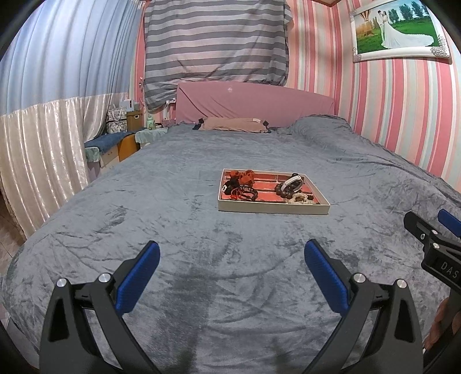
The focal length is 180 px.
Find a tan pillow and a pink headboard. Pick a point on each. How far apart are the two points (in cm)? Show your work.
Tan pillow: at (233, 124), depth ≈ 179.6 cm
Pink headboard: at (253, 104), depth ≈ 189.7 cm
Difference across the image ≈ 38.9 cm
Depth difference = 189.7 - 179.6 = 10.1 cm
Straight-line distance = √(difference across the image² + depth difference²) = √(38.9² + 10.1²) = 40.2 cm
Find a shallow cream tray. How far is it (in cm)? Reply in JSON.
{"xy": [274, 208], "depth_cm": 46.9}
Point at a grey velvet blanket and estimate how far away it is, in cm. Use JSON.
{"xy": [172, 230], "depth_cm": 39.3}
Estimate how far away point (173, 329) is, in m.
0.187
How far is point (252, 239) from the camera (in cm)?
38.2
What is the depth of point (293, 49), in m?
1.628
